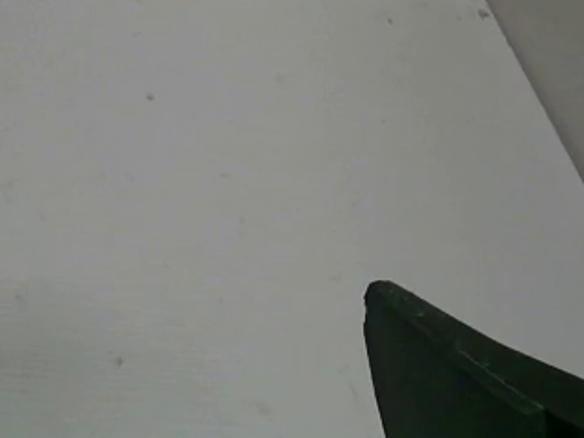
The spot at <147, 216> is at a depth of 13.0 inches.
Comparing how far the spot at <13, 329> and the spot at <421, 182> are from the camera, the nearer is the spot at <13, 329>.
The distance from the camera to the spot at <525, 180> exceeds that to the spot at <351, 231> by 3.2 inches.
The spot at <271, 8> has a depth from the camera of 18.8 inches.
Seen from the camera, the spot at <262, 19> lies at a depth of 18.4 inches.
